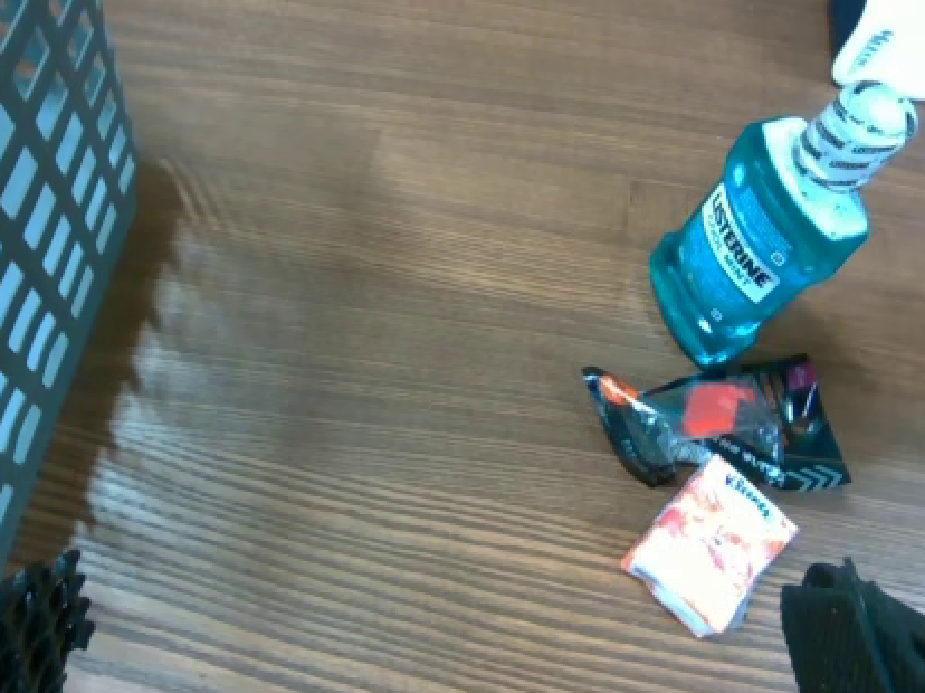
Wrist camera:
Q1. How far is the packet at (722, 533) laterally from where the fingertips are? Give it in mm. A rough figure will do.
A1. 139 to the right

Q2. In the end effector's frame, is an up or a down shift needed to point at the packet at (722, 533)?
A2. down

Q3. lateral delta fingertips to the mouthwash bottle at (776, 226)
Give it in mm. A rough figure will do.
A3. 150 to the right

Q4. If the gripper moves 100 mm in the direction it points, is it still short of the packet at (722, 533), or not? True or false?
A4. True

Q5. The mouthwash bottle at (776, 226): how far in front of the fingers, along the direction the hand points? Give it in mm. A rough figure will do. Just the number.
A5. 237

